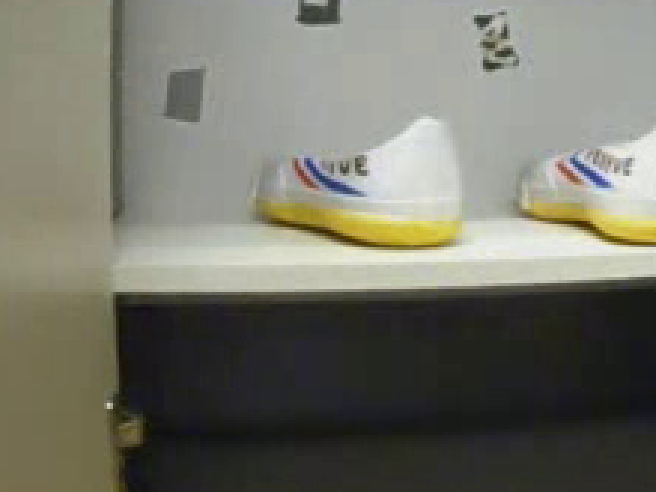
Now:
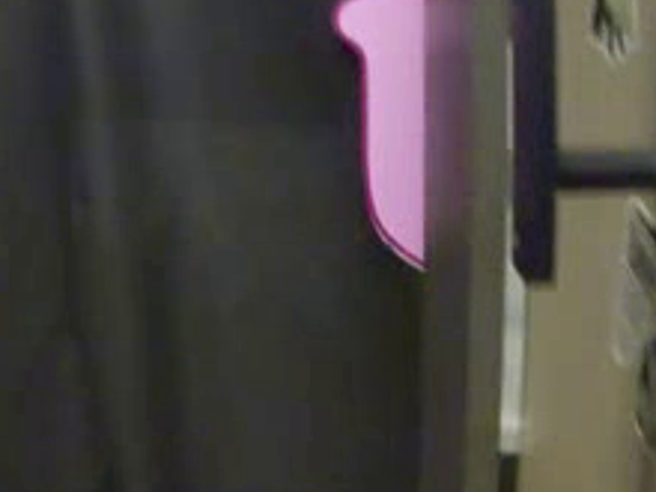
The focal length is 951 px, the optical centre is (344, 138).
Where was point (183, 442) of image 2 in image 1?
out of view
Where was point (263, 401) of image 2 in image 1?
out of view
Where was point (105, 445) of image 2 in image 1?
out of view
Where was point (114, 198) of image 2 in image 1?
out of view
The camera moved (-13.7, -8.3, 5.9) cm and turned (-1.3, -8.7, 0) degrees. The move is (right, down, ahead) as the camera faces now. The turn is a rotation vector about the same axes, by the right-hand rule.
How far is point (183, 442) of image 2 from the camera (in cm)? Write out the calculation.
Same point in image 1: out of view, so can't triangulate
Depth by eye ≈ 87.3 cm
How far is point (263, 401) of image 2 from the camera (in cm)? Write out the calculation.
Same point in image 1: out of view, so can't triangulate
Depth by eye ≈ 86.9 cm
